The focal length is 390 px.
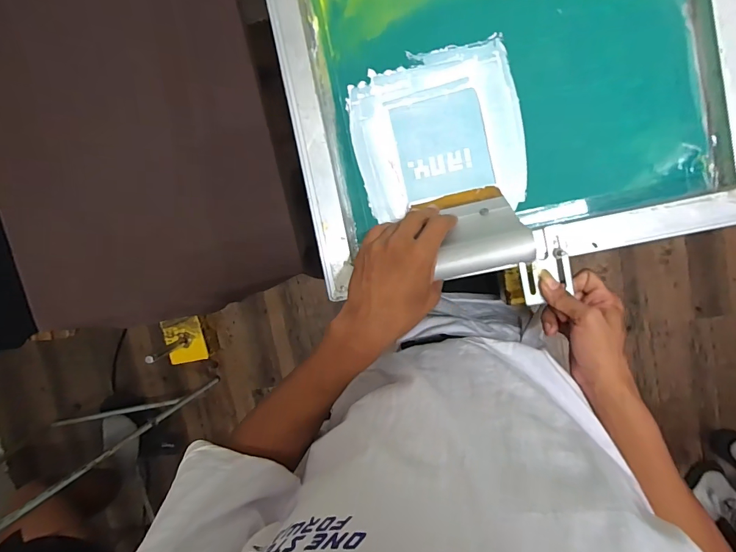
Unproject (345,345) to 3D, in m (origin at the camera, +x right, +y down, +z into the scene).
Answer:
(-0.019, 0.059, 0.329)

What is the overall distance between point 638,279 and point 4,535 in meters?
1.797

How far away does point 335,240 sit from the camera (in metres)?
0.446

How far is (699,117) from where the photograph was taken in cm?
40.6

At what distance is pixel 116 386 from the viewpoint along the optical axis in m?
1.551

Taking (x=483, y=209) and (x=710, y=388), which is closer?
(x=483, y=209)

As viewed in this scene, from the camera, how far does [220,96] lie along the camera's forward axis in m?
0.514

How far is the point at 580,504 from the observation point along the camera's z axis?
0.212 metres

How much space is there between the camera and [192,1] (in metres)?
0.469

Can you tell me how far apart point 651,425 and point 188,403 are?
144.3cm

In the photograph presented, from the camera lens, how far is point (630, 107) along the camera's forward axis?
0.416m

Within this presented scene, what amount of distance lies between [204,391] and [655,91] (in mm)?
1529

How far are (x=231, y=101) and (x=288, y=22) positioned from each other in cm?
14.2

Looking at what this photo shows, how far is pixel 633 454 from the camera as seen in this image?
0.359 m

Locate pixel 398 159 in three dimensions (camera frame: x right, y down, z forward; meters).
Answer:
(0.035, -0.135, 0.452)

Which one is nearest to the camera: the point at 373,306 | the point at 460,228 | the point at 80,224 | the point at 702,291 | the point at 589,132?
the point at 373,306

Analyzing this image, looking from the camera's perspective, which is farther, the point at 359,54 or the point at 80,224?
the point at 80,224

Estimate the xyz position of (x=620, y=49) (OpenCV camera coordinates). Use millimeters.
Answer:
(270, -241, 415)

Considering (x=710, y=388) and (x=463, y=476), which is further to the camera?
(x=710, y=388)

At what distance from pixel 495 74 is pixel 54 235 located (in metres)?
0.675

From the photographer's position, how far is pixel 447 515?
0.207 meters

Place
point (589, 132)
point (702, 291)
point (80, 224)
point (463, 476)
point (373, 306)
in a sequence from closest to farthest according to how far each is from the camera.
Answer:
point (463, 476) → point (373, 306) → point (589, 132) → point (80, 224) → point (702, 291)

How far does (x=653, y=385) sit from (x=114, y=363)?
1.964 metres
